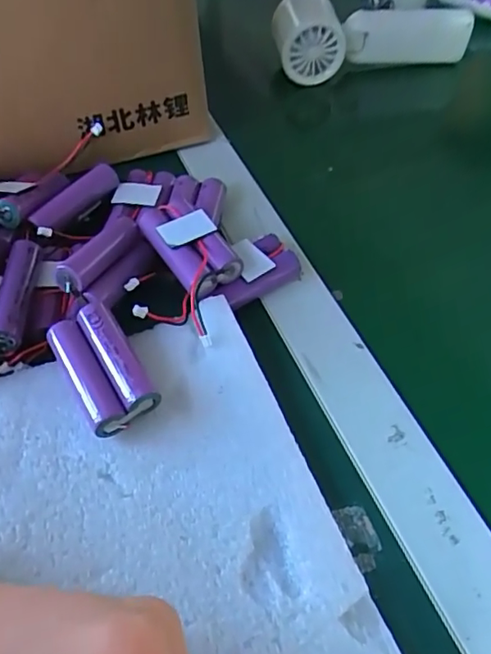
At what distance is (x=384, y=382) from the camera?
299 mm

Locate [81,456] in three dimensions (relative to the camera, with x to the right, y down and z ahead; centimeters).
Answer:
(-8.0, 6.3, 26.5)

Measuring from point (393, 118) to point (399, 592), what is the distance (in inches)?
18.82

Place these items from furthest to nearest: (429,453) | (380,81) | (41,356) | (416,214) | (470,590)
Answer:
(416,214)
(380,81)
(41,356)
(429,453)
(470,590)

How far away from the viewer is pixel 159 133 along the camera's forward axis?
41.6cm

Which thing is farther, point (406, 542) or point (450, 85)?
point (450, 85)

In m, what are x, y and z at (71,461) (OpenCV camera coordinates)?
(-0.084, 0.065, 0.264)

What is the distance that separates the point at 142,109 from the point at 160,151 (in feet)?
0.131

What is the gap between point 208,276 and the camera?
0.307 metres

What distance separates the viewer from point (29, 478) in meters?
0.257

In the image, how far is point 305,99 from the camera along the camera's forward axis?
51.9 centimetres

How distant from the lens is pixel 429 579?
23.7 centimetres

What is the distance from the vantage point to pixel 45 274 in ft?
1.113

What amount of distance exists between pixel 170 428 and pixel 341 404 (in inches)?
3.62

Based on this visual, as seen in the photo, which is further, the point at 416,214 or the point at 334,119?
the point at 416,214

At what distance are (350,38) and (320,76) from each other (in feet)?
0.123

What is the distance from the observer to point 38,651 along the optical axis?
5.75 inches

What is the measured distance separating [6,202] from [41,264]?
0.043 meters

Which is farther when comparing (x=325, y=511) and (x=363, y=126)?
(x=363, y=126)

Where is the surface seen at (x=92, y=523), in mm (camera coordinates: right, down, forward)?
(-70, 89, 246)

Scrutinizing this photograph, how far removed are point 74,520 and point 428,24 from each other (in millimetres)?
487

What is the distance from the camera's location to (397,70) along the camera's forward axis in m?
0.527

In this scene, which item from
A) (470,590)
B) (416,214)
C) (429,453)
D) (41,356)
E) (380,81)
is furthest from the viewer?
(416,214)
